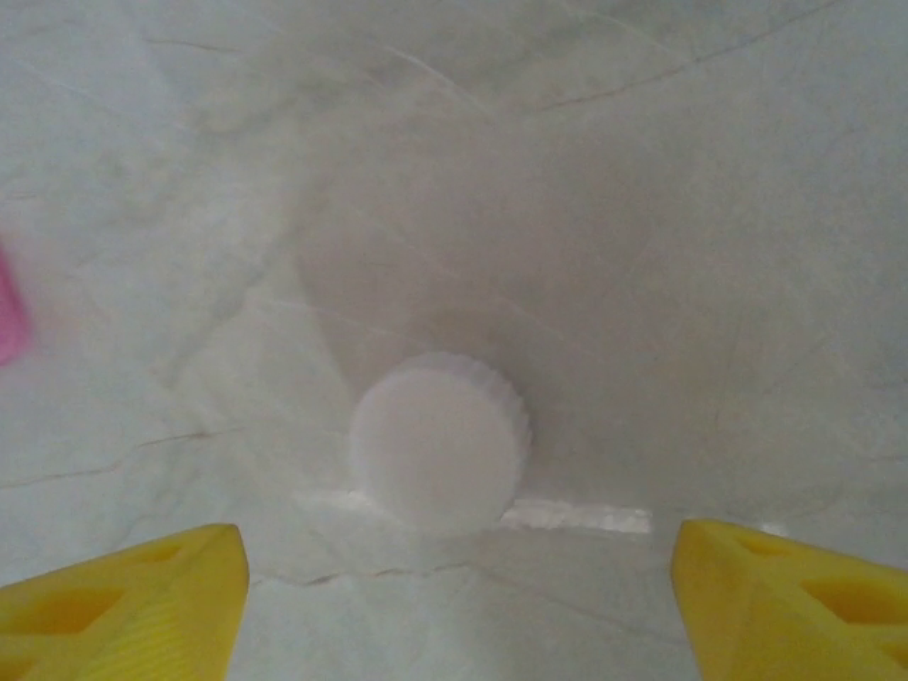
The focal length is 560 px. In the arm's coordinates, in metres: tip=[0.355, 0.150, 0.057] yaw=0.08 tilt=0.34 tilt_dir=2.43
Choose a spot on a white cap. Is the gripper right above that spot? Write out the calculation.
White cap: pixel (440, 432)
Spot straight below the gripper: (488, 475)
Error right in the image ≈ -0.011 m
Error up in the image ≈ 0.009 m
Image right, in the arm's axes = (cos(yaw), sin(yaw)) = (cos(0.08), sin(0.08)) = (0.997, 0.080)
Image up, in the arm's axes = (-sin(yaw), cos(yaw)) = (-0.080, 0.997)
Move = error right * image right + error up * image up = -0.011 * (0.997, 0.080) + 0.009 * (-0.080, 0.997) = (-0.012, 0.008) m
New position = tip + move = (0.355, 0.150) + (-0.012, 0.008) = (0.343, 0.158) m
Length of the move = sqrt((-0.012)^2 + 0.008^2) = 0.014 m
Lined up (within 0.02 m)? 0.014 < 0.02, so yes
